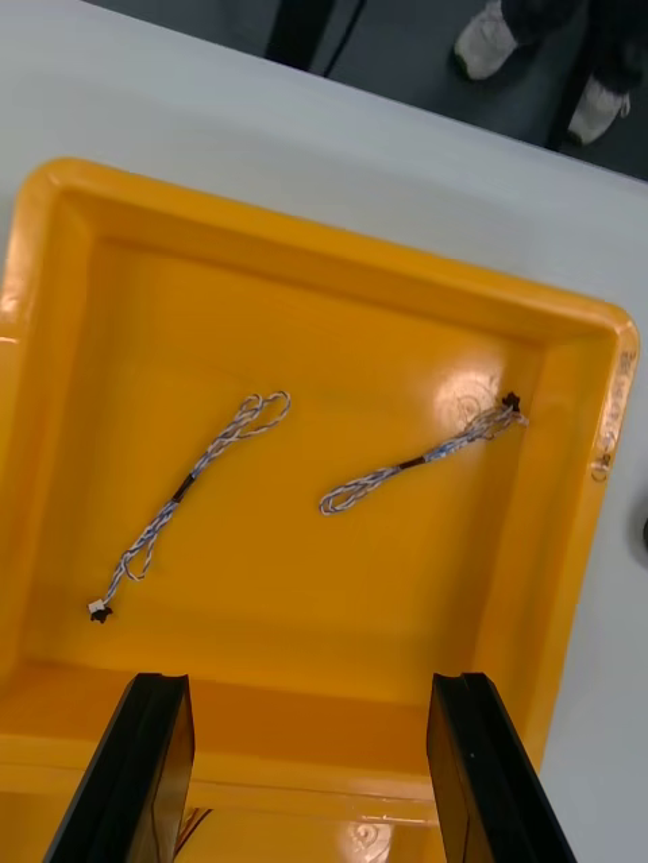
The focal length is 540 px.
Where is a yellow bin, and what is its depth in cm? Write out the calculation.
Location: (122, 333)
Edge pixels: (318, 225), (318, 816)
Size in pixels = 816 - 225 = 591 px
Real size ≈ 32.7 cm
Distance = focal length * real size / size in pixels = 540 * 32.7 / 591 = 29.9 cm
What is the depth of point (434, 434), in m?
0.362
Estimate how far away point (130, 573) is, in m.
0.335
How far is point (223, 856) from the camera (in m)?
0.358
